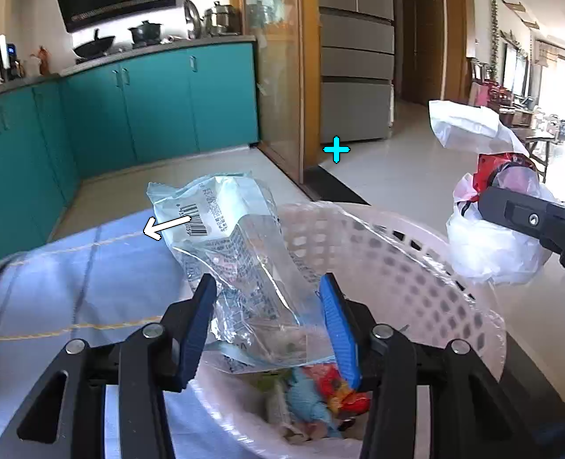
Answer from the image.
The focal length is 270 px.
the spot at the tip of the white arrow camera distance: 35 centimetres
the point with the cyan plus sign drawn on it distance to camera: 186 centimetres
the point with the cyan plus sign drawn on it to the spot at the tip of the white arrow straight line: 172 centimetres
